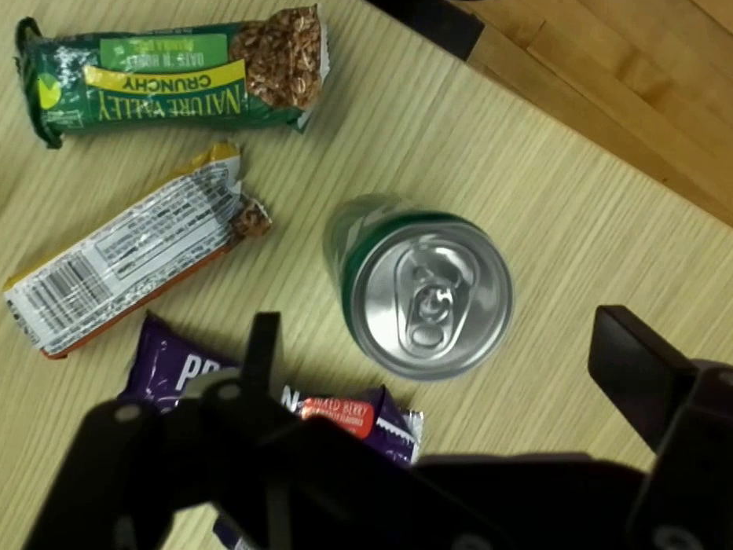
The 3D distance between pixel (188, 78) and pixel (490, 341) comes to 16.1 cm.
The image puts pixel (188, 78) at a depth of 23.6 cm.
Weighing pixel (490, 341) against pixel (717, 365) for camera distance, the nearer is pixel (717, 365).
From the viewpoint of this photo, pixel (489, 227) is 29.3 cm away.
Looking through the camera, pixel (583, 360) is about 31.4 cm away.
